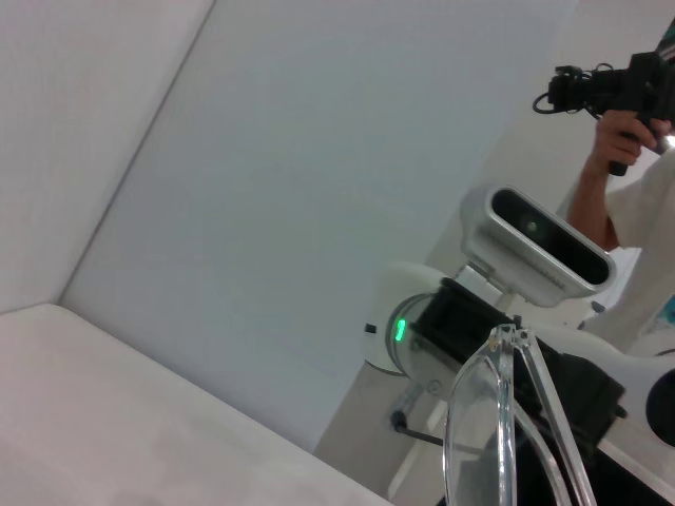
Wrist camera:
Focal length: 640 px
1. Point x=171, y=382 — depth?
~81.4cm.
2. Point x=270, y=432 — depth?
~82.8cm.
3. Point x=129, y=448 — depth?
~62.5cm.
